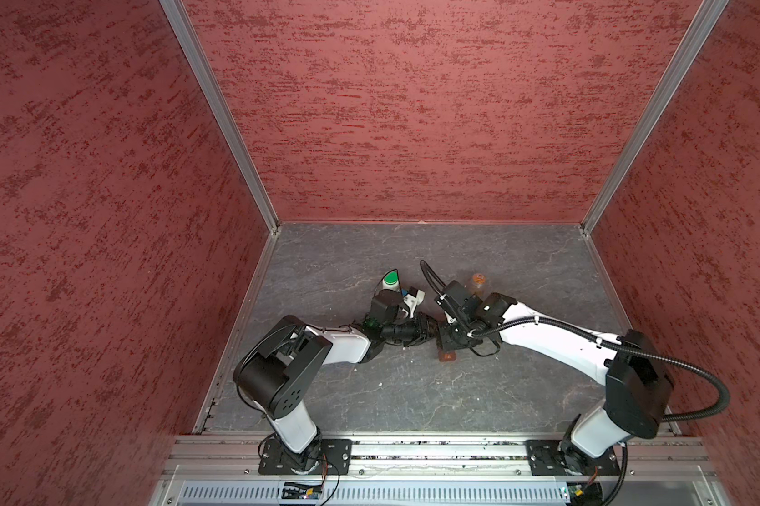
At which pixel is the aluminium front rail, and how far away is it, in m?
(190, 458), 0.780 m
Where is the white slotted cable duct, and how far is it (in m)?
(554, 492), 0.723 m
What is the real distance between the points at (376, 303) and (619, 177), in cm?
91.1
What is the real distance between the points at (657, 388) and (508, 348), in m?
0.482
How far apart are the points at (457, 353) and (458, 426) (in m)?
0.184
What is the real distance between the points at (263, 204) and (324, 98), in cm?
48.2
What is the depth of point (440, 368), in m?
0.895
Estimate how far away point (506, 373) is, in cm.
88.8
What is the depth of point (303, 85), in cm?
87.7
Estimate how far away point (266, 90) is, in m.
0.892
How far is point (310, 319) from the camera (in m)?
0.989
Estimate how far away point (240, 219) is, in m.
1.061
